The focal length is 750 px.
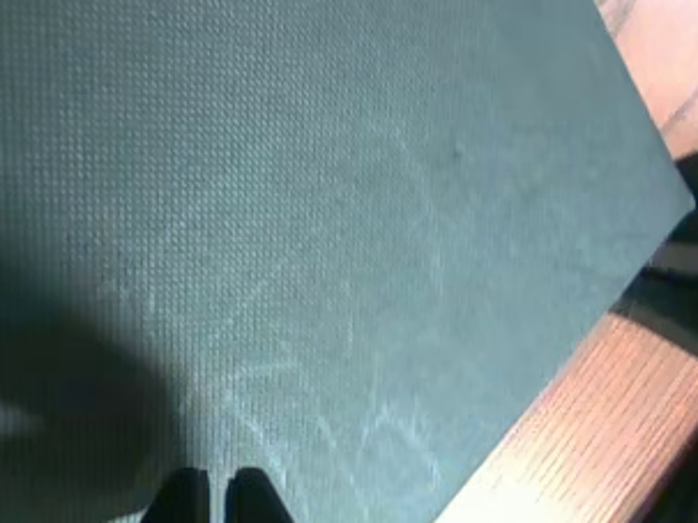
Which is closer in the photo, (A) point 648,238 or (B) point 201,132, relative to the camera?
(B) point 201,132

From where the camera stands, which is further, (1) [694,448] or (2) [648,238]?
(1) [694,448]

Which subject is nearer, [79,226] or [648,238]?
[79,226]

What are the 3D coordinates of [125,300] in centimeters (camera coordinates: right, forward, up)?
(-3.0, 9.6, -0.5)

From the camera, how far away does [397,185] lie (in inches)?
4.79

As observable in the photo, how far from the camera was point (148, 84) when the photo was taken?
0.306 ft

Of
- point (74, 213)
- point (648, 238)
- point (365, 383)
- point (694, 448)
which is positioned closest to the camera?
point (74, 213)

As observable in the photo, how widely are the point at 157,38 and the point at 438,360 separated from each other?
0.235ft

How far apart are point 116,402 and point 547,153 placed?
0.086m

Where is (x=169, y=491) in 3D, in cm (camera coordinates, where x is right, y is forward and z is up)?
(-2.0, 8.2, -2.6)

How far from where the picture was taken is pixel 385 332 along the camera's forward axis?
125mm

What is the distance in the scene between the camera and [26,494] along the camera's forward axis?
9.2cm

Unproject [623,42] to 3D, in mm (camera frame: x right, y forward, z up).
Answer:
(94, 281, 77)

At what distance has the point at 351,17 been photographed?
111 mm

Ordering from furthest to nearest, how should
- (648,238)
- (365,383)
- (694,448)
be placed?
(694,448)
(648,238)
(365,383)

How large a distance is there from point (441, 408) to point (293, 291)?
0.038 metres

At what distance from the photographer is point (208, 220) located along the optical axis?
0.335 ft

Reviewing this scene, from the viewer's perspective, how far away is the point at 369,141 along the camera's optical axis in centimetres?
11.7

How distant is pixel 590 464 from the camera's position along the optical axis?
341 millimetres

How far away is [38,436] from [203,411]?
0.024m

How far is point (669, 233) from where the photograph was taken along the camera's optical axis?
16.0 centimetres

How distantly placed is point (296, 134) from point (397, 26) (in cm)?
2.4

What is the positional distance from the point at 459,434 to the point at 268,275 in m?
0.049
